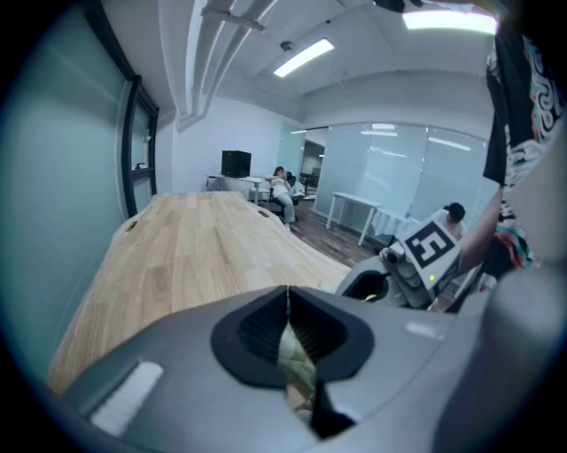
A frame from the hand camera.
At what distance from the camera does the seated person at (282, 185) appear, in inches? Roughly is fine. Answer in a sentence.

From where the picture was taken, the seated person at (282, 185) is about 106 in away.

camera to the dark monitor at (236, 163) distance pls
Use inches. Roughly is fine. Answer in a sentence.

From the lens, the dark monitor at (236, 163) is about 88 in away.

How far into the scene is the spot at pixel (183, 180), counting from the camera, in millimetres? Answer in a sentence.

Relative to the camera, the spot at pixel (183, 180) sits at a depth of 2486 mm.

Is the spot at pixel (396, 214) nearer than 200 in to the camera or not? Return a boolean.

True

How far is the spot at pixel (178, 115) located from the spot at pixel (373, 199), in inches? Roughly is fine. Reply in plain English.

Straight-line distance, the spot at pixel (178, 115) to the spot at pixel (373, 199): 163 in.

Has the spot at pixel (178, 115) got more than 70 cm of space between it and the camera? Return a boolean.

True

